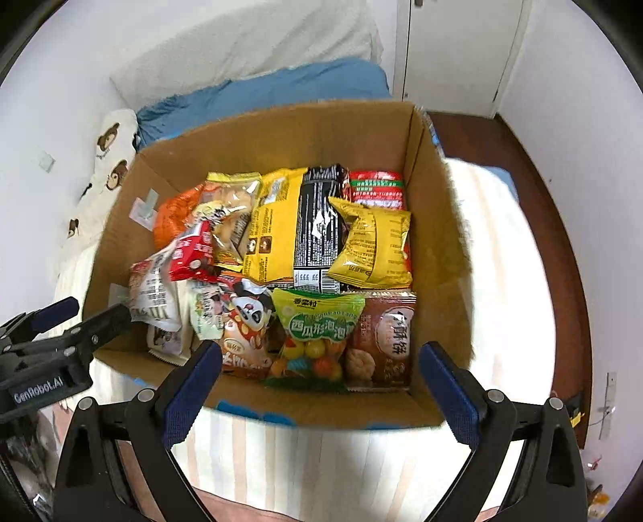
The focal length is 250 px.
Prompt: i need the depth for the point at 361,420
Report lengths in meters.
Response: 0.125 meters.

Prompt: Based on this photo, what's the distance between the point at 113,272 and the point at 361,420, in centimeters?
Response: 29.5 centimeters.

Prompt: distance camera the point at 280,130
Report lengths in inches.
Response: 8.7 inches.

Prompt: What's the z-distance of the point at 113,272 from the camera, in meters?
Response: 0.217 meters.

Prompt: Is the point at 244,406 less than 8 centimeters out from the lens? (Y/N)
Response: N.

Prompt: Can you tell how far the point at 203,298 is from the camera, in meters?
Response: 0.229 meters.

